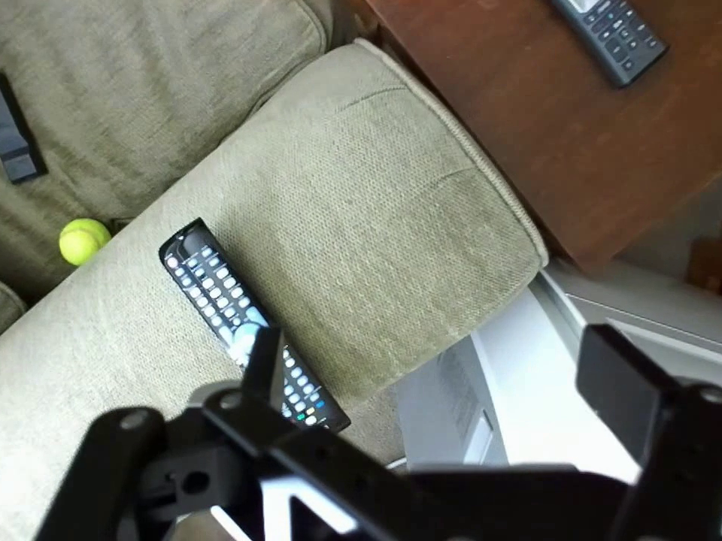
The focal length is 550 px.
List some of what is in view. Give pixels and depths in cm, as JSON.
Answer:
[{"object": "remote", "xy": [219, 290], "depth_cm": 42.4}, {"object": "armrest", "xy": [371, 225], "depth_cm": 44.4}, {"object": "seat", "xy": [147, 82], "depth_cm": 65.0}, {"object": "table", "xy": [688, 143], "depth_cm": 54.8}]

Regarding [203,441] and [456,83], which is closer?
[203,441]

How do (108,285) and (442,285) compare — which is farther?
(108,285)

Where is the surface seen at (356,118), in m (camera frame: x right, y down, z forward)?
(-0.004, -0.128, 0.463)

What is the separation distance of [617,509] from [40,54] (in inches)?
29.43

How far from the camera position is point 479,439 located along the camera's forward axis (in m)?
0.588

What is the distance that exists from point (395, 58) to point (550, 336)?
0.316m

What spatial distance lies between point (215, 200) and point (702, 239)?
1.012m

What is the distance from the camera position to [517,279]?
0.478m

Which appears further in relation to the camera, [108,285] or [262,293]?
[108,285]

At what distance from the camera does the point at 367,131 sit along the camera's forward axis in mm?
455

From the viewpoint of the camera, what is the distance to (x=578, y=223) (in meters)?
0.569

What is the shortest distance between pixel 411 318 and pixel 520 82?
257 millimetres

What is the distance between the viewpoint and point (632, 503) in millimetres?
79

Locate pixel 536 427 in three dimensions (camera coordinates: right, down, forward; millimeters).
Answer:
(142, 127, 455)

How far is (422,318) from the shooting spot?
468 millimetres

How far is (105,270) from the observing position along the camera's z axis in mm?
515

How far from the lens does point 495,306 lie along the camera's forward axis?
48.5 centimetres
